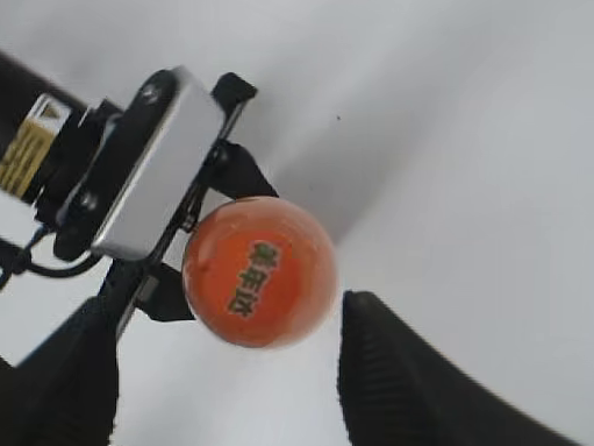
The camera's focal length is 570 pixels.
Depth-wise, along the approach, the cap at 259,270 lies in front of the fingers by 1.7 in.
